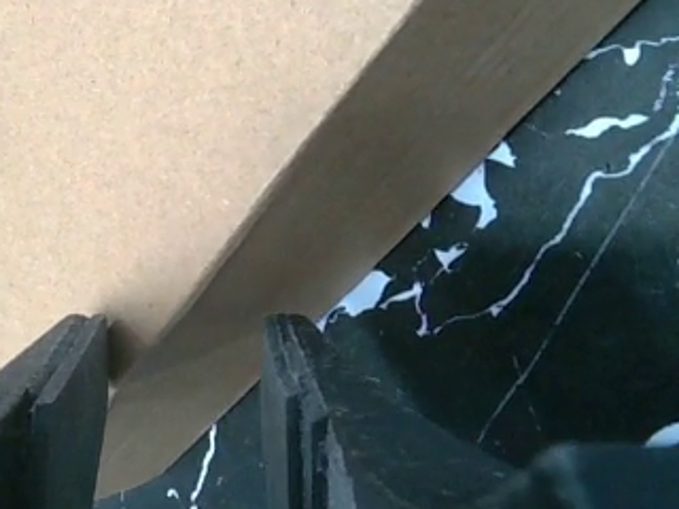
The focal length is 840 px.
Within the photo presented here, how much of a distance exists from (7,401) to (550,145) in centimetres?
9.7

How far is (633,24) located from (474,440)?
0.08m

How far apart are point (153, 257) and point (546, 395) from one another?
0.07 meters

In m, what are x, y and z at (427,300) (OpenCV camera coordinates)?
(0.016, 0.009, 0.164)

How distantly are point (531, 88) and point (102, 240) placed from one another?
0.08m

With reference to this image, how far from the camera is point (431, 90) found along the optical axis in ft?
0.39

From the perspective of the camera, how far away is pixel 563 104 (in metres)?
0.14

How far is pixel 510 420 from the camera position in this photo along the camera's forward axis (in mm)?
155

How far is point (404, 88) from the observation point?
115 millimetres

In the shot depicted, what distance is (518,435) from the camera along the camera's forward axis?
15.4 cm

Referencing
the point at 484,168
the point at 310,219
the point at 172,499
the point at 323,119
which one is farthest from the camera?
the point at 172,499

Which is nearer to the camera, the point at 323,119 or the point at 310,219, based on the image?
the point at 323,119

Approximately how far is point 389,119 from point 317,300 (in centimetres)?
5.5

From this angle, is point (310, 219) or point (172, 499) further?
point (172, 499)

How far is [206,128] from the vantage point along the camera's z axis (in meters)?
0.12

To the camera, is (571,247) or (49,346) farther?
(571,247)

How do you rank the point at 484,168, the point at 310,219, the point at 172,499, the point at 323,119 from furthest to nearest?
1. the point at 172,499
2. the point at 484,168
3. the point at 310,219
4. the point at 323,119

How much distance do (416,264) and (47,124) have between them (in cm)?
7.5

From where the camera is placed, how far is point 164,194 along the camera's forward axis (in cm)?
13.2

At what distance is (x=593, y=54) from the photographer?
0.455 ft

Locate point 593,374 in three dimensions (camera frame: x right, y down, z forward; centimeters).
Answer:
(4.1, 2.0, 14.4)

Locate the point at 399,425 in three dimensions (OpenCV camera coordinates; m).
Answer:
(0.006, 0.018, 0.091)

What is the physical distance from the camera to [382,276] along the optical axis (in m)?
0.17
